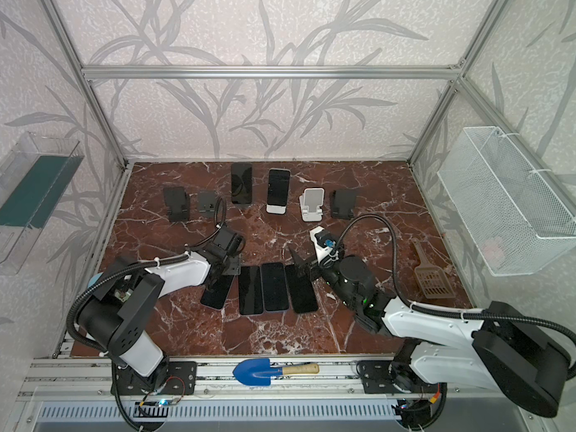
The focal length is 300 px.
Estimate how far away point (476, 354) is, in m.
0.449
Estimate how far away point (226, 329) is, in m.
0.838
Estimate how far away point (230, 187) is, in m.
1.051
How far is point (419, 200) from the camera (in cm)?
113.7
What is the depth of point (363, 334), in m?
0.829
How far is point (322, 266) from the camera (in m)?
0.717
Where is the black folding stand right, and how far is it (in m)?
(343, 201), 1.037 m
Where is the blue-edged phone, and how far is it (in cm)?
(273, 273), 92.6 cm
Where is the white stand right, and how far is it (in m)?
(312, 201), 1.037 m
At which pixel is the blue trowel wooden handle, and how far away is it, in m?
(257, 372), 0.770 m
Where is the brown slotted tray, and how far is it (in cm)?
(434, 282), 92.0 cm
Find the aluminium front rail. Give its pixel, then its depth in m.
(338, 378), 0.771 m
